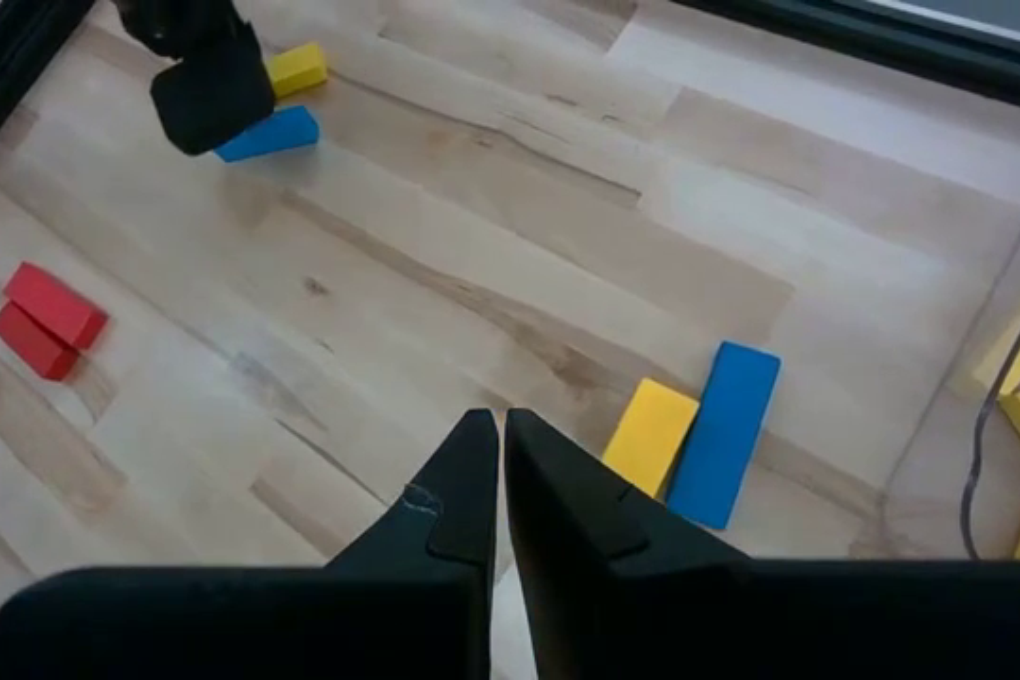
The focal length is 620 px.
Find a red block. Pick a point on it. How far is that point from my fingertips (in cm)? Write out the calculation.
Where the fingertips would meet: pixel (513, 441), depth ≈ 10.9 cm
Red block: pixel (50, 301), depth ≈ 44.3 cm
Forward = object depth - fingertip depth = 44.3 - 10.9 = 33.4 cm
Right of the fingertips ≈ -30.5 cm
Down from the fingertips ≈ -4.4 cm
Distance = sqrt(forward^2 + right^2 + down^2) = sqrt(33.4^2 + (-30.5)^2 + (-4.4)^2) = 45.4 cm
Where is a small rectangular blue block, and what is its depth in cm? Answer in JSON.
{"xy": [726, 431], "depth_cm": 30.0}
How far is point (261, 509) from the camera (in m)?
0.370
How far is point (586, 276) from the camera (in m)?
0.356
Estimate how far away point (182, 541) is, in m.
0.378
